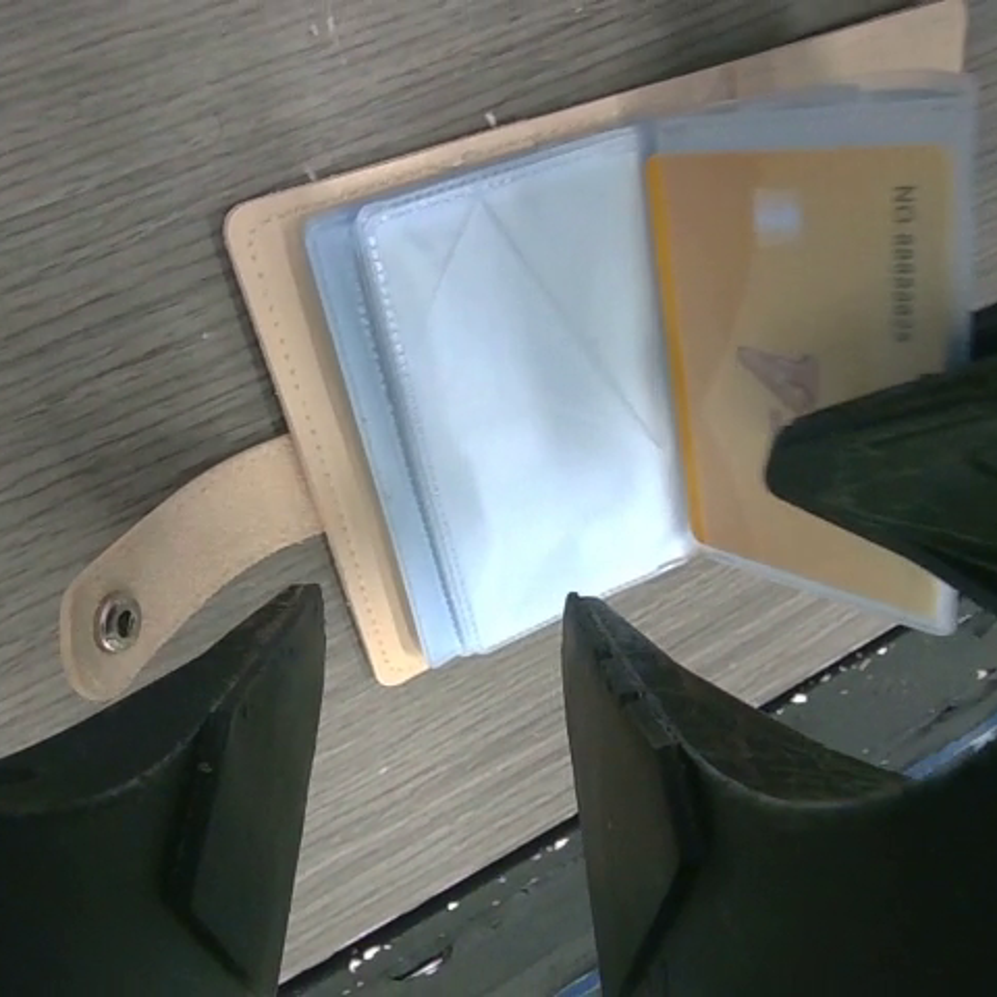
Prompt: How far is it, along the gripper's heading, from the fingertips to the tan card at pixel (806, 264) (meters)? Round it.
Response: 0.04 m.

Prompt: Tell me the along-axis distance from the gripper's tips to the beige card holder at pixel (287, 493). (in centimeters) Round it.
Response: 3 cm.

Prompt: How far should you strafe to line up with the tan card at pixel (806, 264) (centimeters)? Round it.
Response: Right by 6 cm.

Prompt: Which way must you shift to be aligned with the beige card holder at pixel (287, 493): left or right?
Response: Left.

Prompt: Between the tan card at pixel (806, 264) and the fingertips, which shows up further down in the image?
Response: The fingertips.

